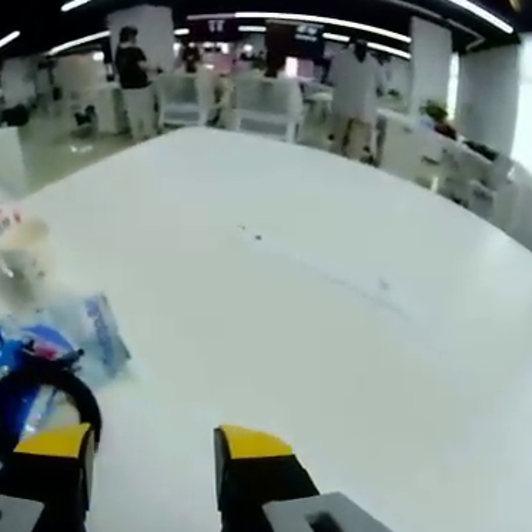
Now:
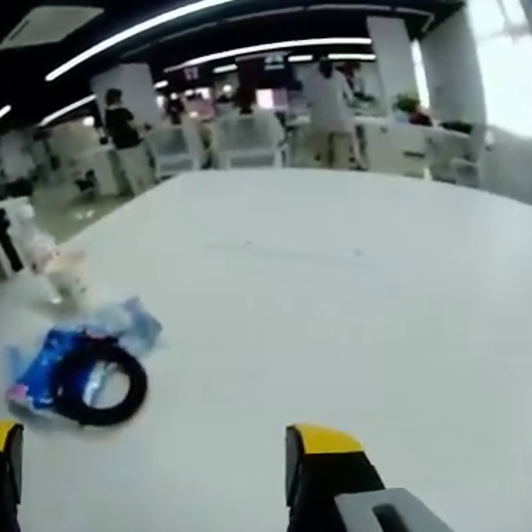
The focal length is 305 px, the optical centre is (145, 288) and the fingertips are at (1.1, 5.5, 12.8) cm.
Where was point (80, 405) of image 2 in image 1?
[16, 446]
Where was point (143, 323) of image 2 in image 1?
[106, 342]
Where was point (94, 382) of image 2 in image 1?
[37, 415]
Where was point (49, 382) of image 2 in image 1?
out of view
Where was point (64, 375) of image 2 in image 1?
[1, 401]
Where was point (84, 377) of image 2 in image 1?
[25, 408]
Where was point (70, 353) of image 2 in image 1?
[11, 369]
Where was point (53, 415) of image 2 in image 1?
out of view
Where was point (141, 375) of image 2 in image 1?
[94, 412]
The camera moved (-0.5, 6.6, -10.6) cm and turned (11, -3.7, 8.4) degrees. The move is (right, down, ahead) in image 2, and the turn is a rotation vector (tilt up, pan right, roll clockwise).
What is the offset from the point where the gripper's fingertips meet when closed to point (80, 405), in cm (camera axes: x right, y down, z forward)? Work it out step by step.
Match in image 1: (16, 446)
Lens distortion: too large to triangulate
Depth by eye ≈ 29.2 cm
Right of the camera ≈ -6.7 cm
Down from the camera ≈ 12.1 cm
Offset = (right, down, depth) - fingertips = (-6.7, 12.1, 29.2) - (1.1, 5.5, 12.8) = (-7.8, 6.6, 16.4) cm
Between the fingers? no
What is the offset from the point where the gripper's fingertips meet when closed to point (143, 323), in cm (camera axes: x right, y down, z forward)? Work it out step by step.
Match in image 1: (106, 342)
Lens distortion: small
Corrected for the turn = (106, 342) rotated by (-11, 3.7, -8.4) degrees = (137, 409)
Parallax in y = 409 - 323 = 86 px
Pixels from centre = 409 - 288 = 121 px
Depth = (focal length · move down - pixels from centre · move ahead) / parallax = (305 · 6.6 - 121 · (-10.6)) / 86 = (2013 - (-1282.6)) / 86 = 3295.6 / 86 = 38.3 cm
Right of the camera = (x - centre x) · depth / focal length = (143 - 145) · 38.3 / 305 = -0.3 cm
Down from the camera = (y - centre y) · depth / focal length = (323 - 288) · 38.3 / 305 = 4.4 cm
Offset = (right, down, depth) - fingertips = (-0.3, 4.4, 38.3) - (1.1, 5.5, 12.8) = (-1.4, -1.1, 25.5) cm
Between the fingers? no
